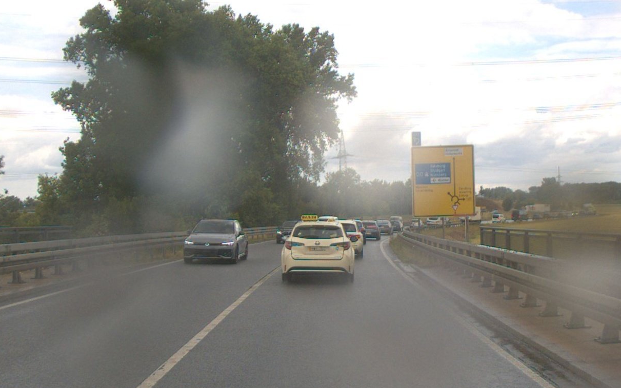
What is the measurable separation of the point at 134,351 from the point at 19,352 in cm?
127

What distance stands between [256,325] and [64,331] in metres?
2.66

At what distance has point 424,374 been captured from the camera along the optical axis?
326 inches

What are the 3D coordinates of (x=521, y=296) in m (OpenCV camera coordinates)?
(3.92, 1.81, 15.22)

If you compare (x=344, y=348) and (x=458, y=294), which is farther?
(x=458, y=294)

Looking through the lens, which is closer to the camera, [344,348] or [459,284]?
[344,348]

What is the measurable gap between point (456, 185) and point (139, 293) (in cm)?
3963

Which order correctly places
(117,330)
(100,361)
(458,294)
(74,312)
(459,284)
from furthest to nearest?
(459,284) > (458,294) > (74,312) > (117,330) > (100,361)

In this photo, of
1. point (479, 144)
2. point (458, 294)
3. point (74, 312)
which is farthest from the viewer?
point (479, 144)

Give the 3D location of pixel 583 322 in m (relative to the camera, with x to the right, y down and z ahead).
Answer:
(3.67, 1.64, 11.01)

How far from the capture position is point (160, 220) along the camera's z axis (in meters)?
44.3

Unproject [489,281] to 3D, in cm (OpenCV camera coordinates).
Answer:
(385, 179, 1763)

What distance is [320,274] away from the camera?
2008 cm

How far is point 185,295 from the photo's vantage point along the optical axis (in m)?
16.5

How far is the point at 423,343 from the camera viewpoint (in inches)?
408

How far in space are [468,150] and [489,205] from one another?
12.2 feet

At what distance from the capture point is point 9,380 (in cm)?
786

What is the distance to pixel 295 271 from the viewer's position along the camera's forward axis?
751 inches

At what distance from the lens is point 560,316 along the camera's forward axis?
12165 mm

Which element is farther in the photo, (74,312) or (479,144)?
(479,144)

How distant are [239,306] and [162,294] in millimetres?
2606

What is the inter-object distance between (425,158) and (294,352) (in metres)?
45.6

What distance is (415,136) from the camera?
54.5m
